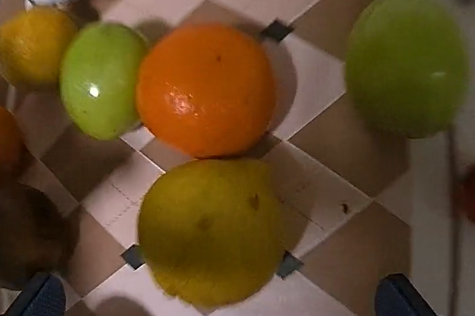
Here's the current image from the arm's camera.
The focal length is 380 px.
Q: Measure the width of the lemon from the image.
[a] 2 centimetres [b] 9 centimetres [c] 4 centimetres [d] 6 centimetres
A: [d]
Q: If I'm looking through this camera, how far away is the lemon?
[a] 13 centimetres [b] 22 centimetres
A: [a]
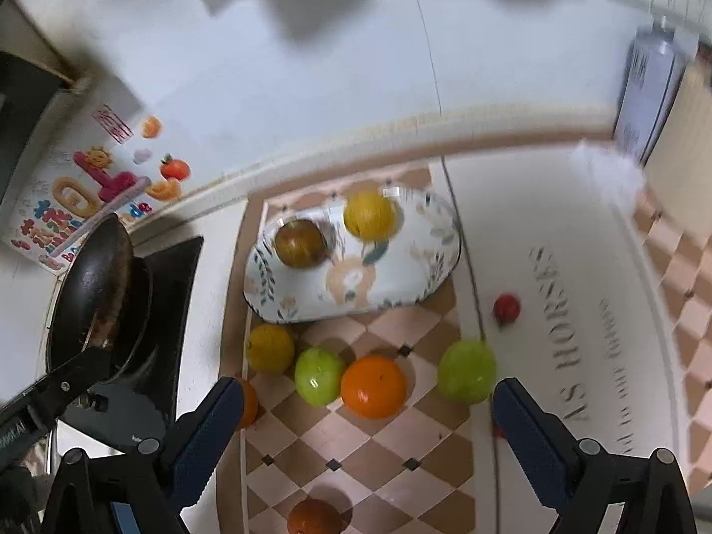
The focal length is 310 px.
Q: Measure the width of the brownish fruit at (301,243) from the image.
[a] 6 centimetres [b] 3 centimetres
A: [a]
Q: If I'm looking through this camera, how far away is the yellow fruit at (270,347)?
[a] 31 centimetres [b] 20 centimetres [c] 12 centimetres [d] 8 centimetres
A: [a]
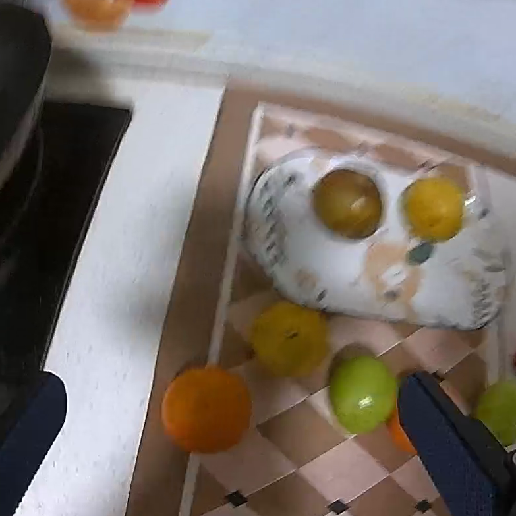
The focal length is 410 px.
Q: If I'm looking through this camera, how far away is the yellow fruit at (289,338)?
[a] 4 centimetres [b] 27 centimetres [c] 14 centimetres [d] 7 centimetres
A: [b]
